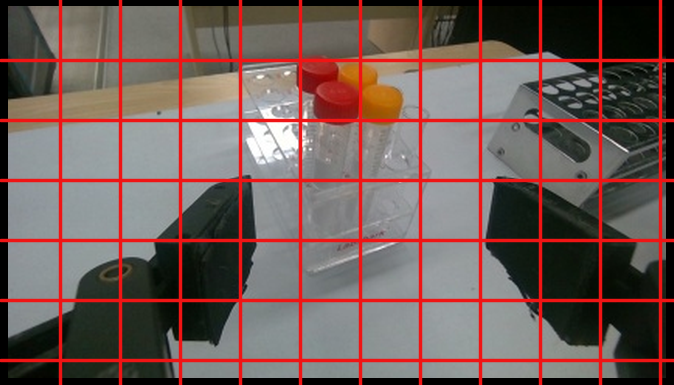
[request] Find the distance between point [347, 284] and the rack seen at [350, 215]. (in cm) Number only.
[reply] 5.2
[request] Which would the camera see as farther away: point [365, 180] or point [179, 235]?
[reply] point [365, 180]
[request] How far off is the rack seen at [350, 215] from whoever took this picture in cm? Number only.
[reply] 20.4
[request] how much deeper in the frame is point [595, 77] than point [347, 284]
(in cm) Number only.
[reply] 10.2
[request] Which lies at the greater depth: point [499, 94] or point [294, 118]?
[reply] point [499, 94]
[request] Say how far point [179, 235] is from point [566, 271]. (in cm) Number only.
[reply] 8.1
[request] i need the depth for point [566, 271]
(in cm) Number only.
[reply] 7.3
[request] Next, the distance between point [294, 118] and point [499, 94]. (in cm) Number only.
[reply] 32.3
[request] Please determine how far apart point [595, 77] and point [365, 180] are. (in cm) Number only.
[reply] 29.2
